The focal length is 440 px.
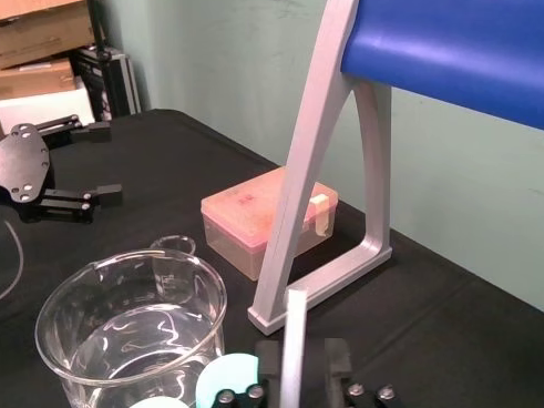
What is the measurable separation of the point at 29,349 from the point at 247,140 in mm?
897

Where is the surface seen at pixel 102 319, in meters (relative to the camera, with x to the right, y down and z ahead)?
(-0.102, 0.070, 0.263)

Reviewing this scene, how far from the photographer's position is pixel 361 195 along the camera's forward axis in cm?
89.2

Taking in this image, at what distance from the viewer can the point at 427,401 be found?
305 mm

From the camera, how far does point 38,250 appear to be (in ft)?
1.488

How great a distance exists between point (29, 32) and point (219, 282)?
1.654 m

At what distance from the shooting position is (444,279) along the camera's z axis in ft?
1.344

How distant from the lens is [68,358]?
0.227 m

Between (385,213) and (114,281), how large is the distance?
9.62 inches

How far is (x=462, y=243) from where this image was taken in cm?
73.4

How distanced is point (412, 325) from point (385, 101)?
0.610ft

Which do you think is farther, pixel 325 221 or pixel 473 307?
pixel 325 221

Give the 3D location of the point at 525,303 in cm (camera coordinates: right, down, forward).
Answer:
(22.5, 8.8, 38.1)

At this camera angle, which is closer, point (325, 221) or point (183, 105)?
point (325, 221)

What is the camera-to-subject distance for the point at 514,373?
323 mm

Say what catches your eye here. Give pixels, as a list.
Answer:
- rod (294, 342)

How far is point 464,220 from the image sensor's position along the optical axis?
715mm

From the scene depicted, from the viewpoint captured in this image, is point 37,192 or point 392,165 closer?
point 37,192
